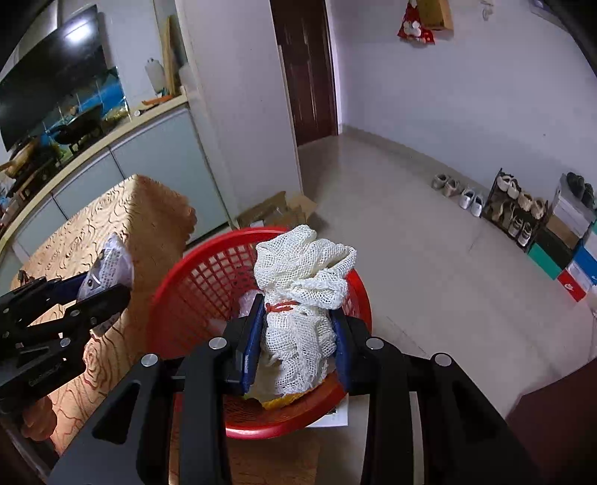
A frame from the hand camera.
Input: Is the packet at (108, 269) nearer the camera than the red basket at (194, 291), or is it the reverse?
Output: the packet
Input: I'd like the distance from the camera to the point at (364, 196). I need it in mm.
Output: ~1327 millimeters
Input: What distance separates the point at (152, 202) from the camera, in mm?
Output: ~480 millimeters
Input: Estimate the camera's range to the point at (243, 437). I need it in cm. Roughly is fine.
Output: ~11 centimeters
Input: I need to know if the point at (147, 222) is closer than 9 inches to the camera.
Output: nope
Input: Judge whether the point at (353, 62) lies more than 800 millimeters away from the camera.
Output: yep
